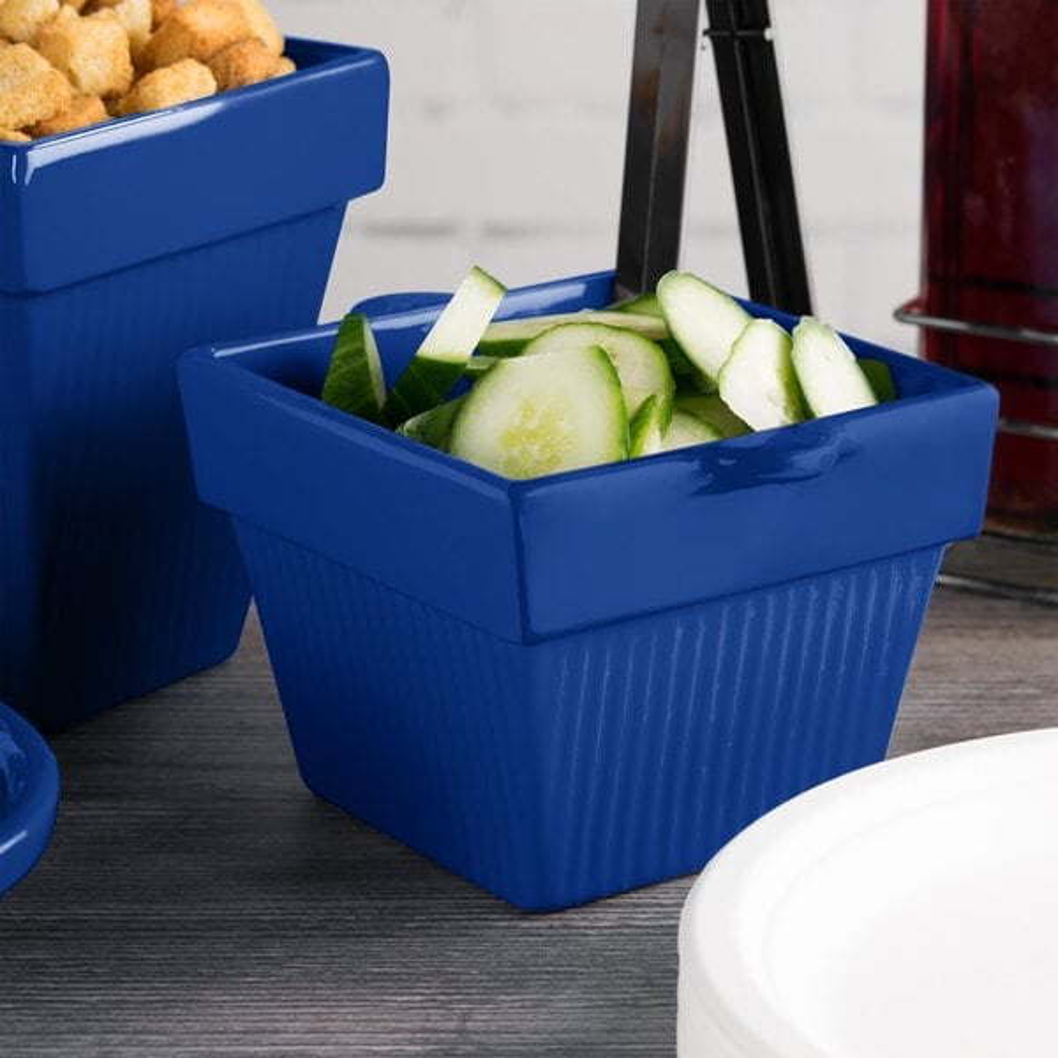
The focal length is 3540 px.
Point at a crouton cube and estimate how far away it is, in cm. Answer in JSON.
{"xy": [170, 87], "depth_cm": 93.9}
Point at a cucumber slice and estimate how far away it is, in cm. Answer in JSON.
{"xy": [536, 325], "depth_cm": 91.4}
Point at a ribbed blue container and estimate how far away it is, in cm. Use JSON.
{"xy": [584, 612], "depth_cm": 81.3}
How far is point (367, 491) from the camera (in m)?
0.838
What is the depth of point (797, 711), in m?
0.875
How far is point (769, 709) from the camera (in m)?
0.868
